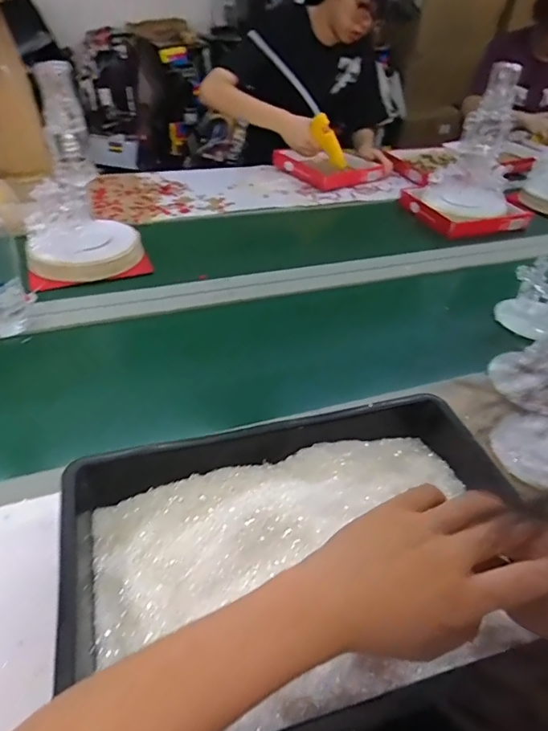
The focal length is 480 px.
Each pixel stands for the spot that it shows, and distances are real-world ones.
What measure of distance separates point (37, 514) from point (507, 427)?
25.61 inches

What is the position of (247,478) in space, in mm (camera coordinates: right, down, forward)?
(-28, 118, 504)

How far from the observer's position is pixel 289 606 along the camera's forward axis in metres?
0.30

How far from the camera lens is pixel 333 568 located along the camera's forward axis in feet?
1.01

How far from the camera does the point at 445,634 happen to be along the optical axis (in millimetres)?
294

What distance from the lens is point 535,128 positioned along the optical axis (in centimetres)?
156.5

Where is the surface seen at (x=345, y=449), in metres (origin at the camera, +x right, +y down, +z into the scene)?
(0.079, 0.094, 0.536)

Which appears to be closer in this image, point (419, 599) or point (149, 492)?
point (419, 599)

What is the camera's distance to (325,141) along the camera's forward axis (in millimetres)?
1333

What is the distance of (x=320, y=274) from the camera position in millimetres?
966

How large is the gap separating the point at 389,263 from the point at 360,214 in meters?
0.22

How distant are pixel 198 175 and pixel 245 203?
5.93 inches

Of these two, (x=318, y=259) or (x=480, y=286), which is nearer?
(x=480, y=286)

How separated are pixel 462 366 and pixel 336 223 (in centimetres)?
45.3

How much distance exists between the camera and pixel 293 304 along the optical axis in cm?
90.9

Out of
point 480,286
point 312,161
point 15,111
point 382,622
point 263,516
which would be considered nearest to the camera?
point 382,622

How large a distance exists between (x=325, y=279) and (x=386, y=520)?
0.71 metres

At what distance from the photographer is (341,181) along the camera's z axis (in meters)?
1.35

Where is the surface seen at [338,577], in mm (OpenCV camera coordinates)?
(41, 135, 306)

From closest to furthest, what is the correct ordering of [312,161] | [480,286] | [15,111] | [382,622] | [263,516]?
[382,622]
[263,516]
[480,286]
[15,111]
[312,161]

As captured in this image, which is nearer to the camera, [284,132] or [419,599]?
[419,599]

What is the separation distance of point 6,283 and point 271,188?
0.82 meters

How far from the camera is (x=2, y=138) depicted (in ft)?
3.77
